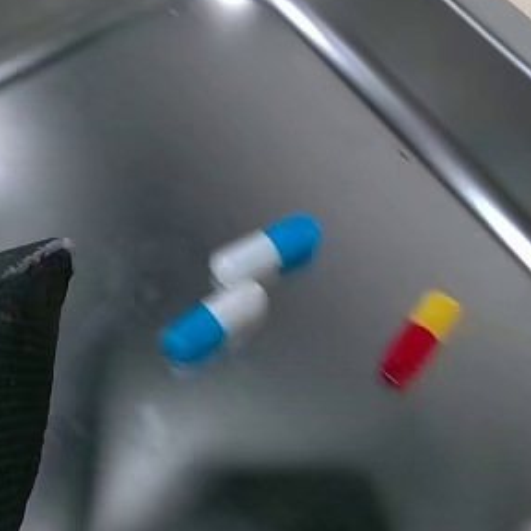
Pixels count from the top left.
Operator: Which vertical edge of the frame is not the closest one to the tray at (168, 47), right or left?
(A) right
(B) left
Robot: A
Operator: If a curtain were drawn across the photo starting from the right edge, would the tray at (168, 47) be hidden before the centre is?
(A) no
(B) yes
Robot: A
